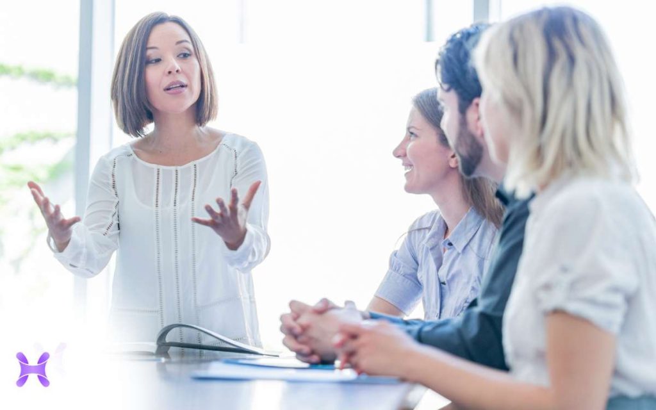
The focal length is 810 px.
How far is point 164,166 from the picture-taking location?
7.76ft

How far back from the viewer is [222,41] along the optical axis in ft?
12.3

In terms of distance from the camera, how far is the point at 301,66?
364 centimetres

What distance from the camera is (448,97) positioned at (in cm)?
160

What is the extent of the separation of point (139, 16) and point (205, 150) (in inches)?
64.6

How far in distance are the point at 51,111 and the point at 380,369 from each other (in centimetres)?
369

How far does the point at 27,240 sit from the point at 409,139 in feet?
9.70

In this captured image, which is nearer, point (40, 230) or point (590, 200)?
point (590, 200)

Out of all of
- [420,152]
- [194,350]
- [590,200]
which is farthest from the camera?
[420,152]

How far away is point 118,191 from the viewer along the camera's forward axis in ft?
7.61

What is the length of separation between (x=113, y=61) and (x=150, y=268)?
65.5 inches

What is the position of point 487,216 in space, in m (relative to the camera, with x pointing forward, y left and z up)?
(2.20, -0.43, -0.03)

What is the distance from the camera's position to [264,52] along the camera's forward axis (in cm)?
369

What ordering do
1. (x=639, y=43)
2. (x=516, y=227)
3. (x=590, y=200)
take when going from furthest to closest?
(x=639, y=43), (x=516, y=227), (x=590, y=200)

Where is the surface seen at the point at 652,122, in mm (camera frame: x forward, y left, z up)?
(3080, -1227, 314)

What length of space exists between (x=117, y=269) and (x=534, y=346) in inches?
60.2

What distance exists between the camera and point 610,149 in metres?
1.06

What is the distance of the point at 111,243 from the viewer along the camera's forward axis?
228cm

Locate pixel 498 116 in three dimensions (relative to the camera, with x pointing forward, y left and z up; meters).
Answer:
(1.15, -0.24, 0.12)

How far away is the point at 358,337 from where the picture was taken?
118 cm

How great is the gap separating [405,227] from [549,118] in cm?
247

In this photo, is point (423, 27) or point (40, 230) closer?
point (423, 27)

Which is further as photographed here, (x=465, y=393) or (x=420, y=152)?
(x=420, y=152)
